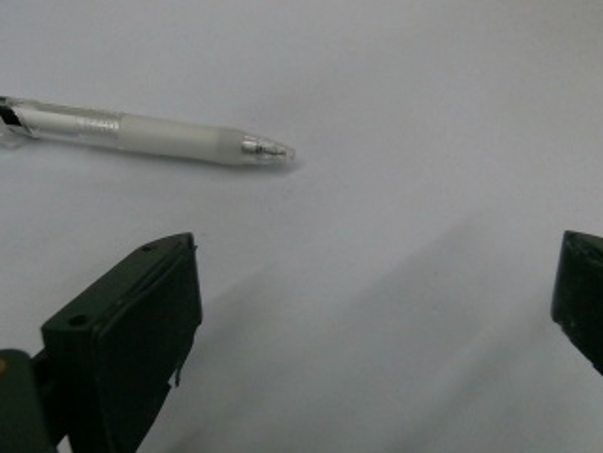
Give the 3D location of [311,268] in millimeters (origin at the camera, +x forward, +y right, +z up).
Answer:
(120, 3, -12)

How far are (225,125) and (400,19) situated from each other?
8.9 centimetres

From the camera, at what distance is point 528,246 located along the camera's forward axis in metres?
0.122

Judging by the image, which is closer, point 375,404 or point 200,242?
point 375,404

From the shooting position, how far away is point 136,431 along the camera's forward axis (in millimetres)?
70

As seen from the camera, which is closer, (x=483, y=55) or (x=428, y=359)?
(x=428, y=359)

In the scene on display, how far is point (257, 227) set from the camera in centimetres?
12.6

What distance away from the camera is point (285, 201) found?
130mm

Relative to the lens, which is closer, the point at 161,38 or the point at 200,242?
the point at 200,242

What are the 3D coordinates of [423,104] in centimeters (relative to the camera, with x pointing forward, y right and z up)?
(14.7, 4.5, 4.5)

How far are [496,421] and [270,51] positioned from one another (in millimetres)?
145

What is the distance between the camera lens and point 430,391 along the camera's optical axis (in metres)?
0.105

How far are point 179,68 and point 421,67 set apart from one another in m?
0.092

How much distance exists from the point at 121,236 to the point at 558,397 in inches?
5.16

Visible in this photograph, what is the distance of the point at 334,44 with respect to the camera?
0.161m

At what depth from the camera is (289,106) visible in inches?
5.79

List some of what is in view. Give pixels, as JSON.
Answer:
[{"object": "clear pen", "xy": [114, 133]}]

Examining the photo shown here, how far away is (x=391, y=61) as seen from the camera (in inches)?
6.18
